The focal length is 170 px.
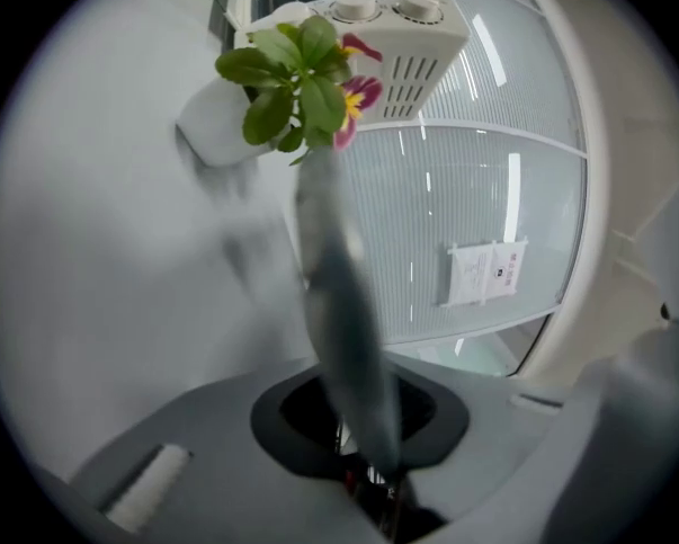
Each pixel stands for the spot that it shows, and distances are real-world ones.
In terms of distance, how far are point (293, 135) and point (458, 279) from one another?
0.864m

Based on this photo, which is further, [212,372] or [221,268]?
[221,268]

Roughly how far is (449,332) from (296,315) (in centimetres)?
98.6

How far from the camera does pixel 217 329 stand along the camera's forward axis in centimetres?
11.4

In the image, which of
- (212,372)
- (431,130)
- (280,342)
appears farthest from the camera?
(431,130)

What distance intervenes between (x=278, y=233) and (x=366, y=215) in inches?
19.55

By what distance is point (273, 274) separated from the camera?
0.204m

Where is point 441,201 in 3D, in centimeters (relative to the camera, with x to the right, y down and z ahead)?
(40.9, -28.7, 58.3)

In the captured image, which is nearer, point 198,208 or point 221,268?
point 198,208

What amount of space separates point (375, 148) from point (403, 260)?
1.554 feet

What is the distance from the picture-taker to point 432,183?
560 millimetres

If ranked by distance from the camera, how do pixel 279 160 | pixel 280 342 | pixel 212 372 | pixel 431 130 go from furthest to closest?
pixel 431 130 > pixel 279 160 > pixel 280 342 > pixel 212 372

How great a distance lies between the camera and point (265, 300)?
18.1cm

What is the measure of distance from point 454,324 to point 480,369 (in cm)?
89.2

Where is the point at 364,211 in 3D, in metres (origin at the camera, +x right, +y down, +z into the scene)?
(0.097, -0.242, 0.645)

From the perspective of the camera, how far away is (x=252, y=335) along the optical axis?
0.497 ft

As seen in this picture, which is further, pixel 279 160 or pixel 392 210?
pixel 392 210

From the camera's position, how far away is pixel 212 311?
11.2 cm

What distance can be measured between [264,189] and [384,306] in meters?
0.765

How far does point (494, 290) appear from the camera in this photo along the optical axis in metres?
0.696

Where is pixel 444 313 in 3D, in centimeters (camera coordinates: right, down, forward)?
(56.2, 22.8, 80.7)

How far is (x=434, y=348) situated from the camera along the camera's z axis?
59.71 inches

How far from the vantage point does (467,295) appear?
2.396ft
